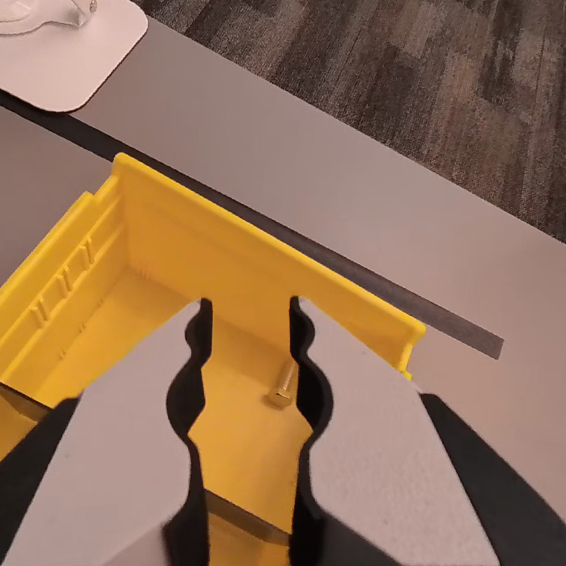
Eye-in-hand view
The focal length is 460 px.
What's the distance to pixel <288, 253> from the camera position?
Answer:
285 mm
Please report the distance between the lens and pixel <531, 277>.
Answer:
493 mm
So how far away from us is pixel <546, 3> in this picture?
Answer:
2439 mm
I need to know: is pixel <403, 438> over 200 mm from the camera? (Y/N)
Answer:
N
